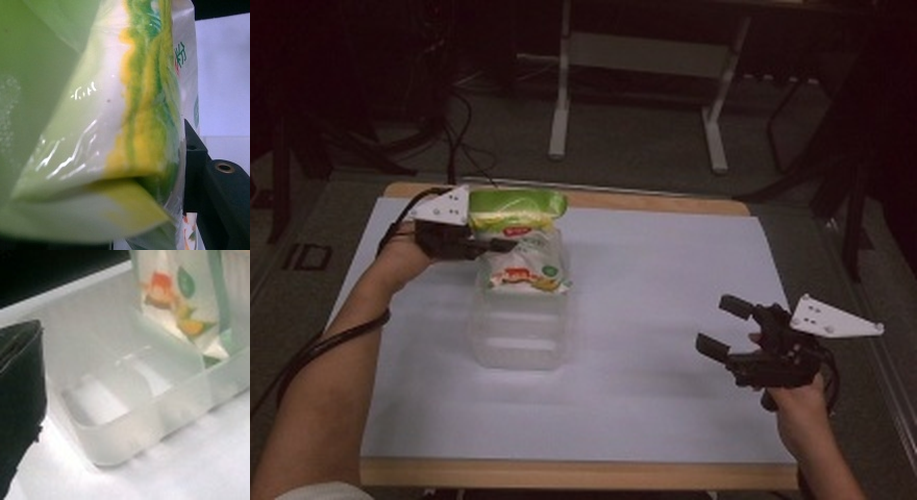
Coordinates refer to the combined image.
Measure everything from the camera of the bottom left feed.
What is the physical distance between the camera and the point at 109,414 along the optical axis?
407mm

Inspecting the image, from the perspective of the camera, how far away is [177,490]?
0.327m

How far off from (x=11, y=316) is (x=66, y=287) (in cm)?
9.8

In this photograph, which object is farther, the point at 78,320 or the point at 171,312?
the point at 78,320

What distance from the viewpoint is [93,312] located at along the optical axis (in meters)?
0.441

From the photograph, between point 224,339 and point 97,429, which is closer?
point 97,429

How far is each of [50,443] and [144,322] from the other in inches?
5.88

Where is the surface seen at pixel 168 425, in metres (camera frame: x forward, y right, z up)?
(0.361, 0.036, -0.040)

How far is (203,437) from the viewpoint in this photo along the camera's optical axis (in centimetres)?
36.3

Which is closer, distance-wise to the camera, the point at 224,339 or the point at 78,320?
the point at 224,339

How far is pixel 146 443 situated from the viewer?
1.178ft

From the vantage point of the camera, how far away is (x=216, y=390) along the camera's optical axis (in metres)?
0.368

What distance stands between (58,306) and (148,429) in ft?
0.498

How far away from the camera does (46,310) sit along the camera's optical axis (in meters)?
0.419

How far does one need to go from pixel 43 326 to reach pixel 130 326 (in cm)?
9.0

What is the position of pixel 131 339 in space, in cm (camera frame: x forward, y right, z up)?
(47.0, 0.8, 3.8)

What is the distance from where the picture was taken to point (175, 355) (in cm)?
44.5
